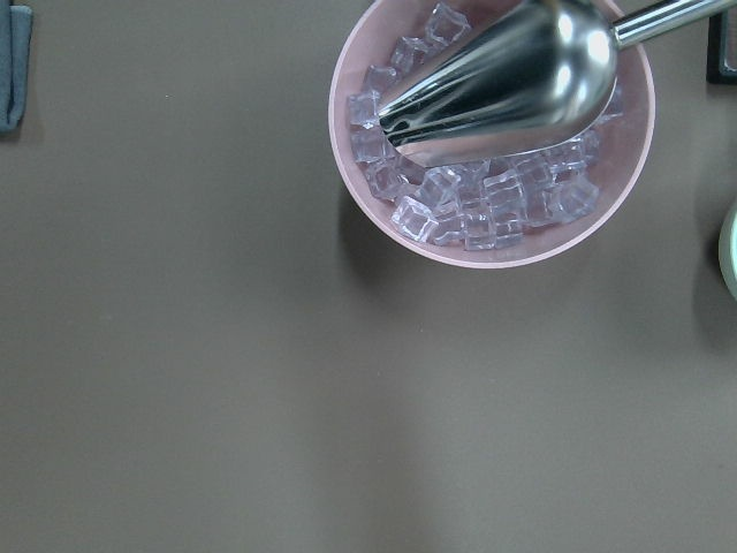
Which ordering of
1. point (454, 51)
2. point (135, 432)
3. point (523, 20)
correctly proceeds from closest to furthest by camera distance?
point (523, 20) → point (454, 51) → point (135, 432)

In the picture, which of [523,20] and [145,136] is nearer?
[523,20]

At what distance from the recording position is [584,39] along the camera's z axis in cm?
30.7

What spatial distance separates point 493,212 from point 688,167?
0.551 feet

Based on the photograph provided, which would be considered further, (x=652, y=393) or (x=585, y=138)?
(x=652, y=393)

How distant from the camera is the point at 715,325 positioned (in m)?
0.402

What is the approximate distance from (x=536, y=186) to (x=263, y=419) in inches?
10.93

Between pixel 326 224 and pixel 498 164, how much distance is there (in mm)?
146

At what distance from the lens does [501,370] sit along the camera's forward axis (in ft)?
1.367

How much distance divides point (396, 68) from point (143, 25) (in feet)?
0.787

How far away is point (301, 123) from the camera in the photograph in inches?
17.35

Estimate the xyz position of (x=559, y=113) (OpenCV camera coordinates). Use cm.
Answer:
(11.6, -9.9, 32.5)

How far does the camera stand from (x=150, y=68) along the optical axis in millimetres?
456

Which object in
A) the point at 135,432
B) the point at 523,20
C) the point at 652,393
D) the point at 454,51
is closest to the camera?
the point at 523,20

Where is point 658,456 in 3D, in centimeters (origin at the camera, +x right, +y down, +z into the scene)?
(21.8, 13.8, 40.2)

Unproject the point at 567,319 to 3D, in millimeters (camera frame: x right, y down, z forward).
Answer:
(153, 35, 413)

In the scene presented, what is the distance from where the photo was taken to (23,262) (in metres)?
0.461

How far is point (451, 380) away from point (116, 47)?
1.316ft

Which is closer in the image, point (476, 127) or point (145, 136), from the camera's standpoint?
point (476, 127)

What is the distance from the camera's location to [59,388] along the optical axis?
0.452m

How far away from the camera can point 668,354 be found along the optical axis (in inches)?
15.93

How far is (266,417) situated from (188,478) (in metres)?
0.083

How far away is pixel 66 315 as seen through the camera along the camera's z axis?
0.455m
